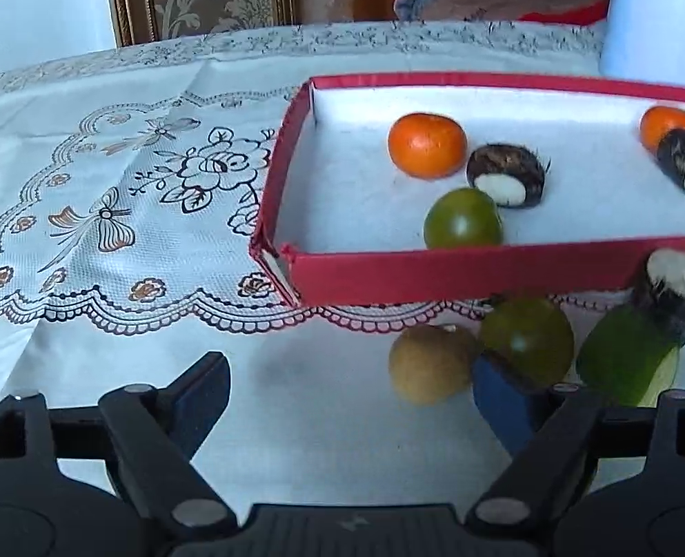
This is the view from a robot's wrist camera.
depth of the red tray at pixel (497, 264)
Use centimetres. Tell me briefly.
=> Depth: 19.0 centimeters.
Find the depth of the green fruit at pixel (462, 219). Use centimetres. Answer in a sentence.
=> That's 20.8 centimeters.
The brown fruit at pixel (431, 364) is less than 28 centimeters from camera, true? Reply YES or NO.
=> YES
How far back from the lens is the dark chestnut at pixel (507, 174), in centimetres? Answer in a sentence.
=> The camera is 24.6 centimeters from the dark chestnut at pixel (507, 174).
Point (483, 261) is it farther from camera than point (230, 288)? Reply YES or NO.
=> NO
